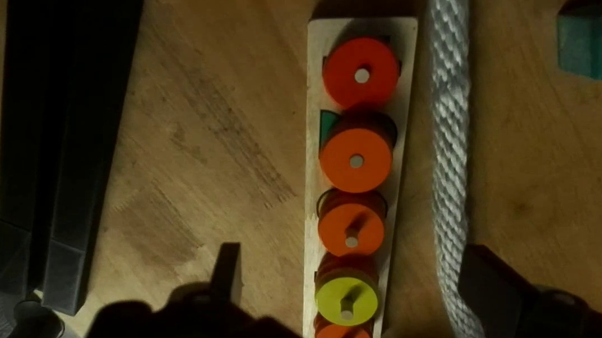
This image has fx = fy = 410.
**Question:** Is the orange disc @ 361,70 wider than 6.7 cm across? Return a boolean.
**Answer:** false

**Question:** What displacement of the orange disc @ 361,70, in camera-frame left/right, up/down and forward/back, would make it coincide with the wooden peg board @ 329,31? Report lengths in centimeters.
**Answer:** left: 1.5, then up: 2.1, then forward: 0.6

